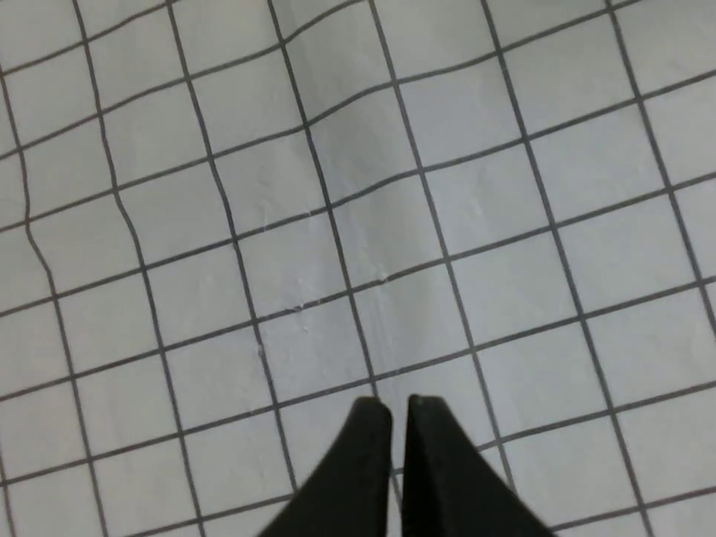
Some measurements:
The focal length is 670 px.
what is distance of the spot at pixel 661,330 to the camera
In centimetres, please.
27.4 centimetres
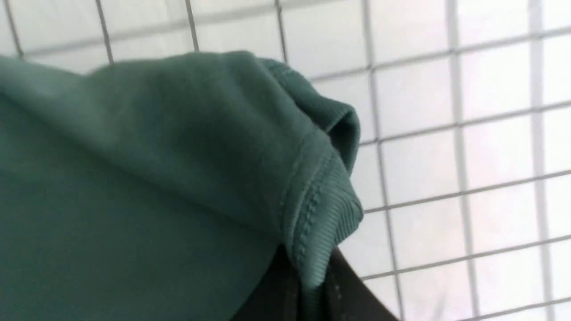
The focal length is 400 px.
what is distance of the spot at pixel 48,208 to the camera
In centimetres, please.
19.8 centimetres
